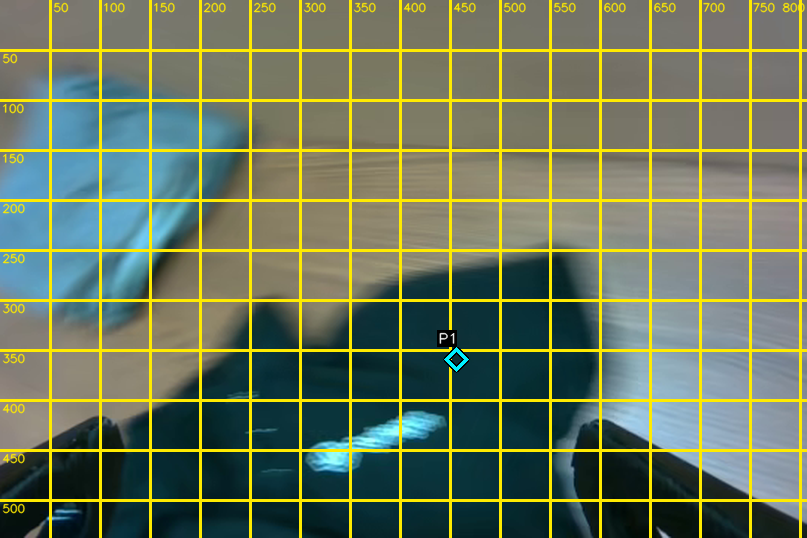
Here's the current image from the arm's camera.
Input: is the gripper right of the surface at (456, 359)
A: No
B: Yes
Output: A
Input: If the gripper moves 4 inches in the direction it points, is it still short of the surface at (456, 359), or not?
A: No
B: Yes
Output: B
